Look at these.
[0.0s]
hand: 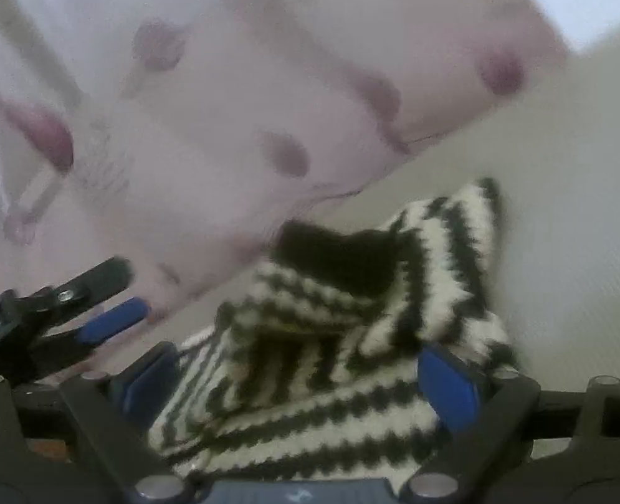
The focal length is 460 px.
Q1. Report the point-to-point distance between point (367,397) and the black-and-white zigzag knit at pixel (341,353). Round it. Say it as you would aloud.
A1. Five centimetres.

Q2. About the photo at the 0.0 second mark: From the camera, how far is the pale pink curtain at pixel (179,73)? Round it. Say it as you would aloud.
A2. Fifty-eight centimetres.

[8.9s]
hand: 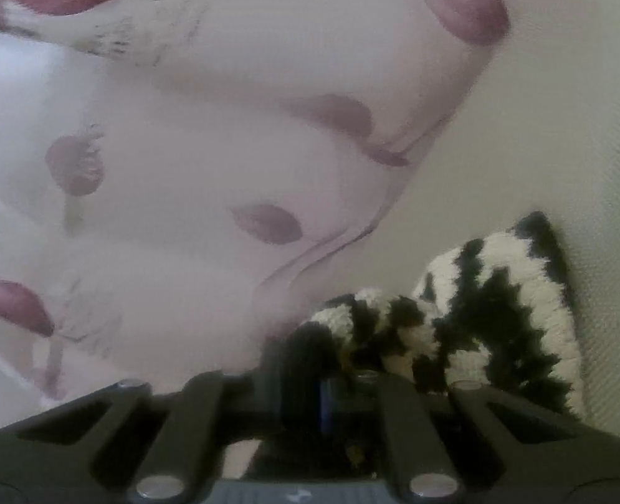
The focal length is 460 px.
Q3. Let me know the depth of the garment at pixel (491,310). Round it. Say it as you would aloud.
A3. Twenty-two centimetres.

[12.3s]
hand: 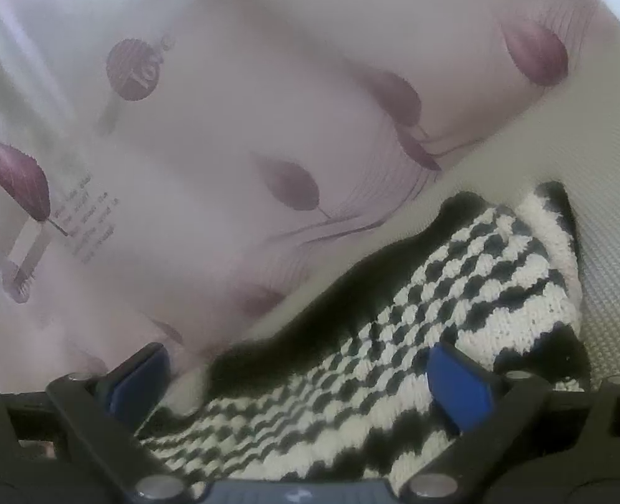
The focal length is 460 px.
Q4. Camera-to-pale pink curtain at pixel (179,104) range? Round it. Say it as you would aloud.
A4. Fifty centimetres.

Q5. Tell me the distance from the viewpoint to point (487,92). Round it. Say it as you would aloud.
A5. Forty-one centimetres.

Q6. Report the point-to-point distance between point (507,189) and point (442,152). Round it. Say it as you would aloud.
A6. Seventeen centimetres.

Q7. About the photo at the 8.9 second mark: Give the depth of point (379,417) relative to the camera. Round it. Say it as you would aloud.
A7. Eight centimetres.

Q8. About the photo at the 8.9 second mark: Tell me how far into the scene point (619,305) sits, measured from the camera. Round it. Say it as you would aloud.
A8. Fifteen centimetres.

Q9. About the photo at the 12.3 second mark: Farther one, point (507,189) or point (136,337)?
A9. Point (136,337).

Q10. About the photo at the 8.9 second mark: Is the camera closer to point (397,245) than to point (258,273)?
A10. Yes.

